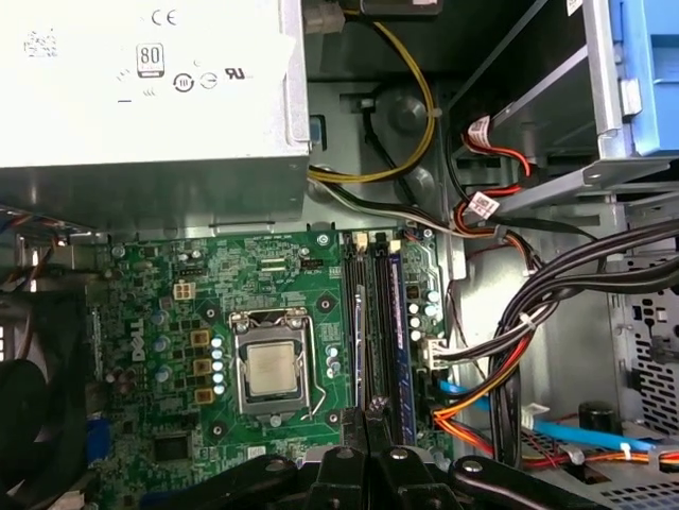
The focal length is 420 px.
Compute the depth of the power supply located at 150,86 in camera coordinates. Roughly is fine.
138 mm.
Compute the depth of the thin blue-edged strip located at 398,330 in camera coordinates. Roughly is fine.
267 mm.
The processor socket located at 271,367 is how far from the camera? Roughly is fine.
269 mm.
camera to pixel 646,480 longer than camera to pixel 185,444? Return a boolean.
False
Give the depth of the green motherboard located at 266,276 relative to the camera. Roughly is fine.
278 mm.
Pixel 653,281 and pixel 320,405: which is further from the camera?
Pixel 320,405.
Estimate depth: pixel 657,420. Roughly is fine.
301 mm.
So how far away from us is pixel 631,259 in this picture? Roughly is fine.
310 mm.
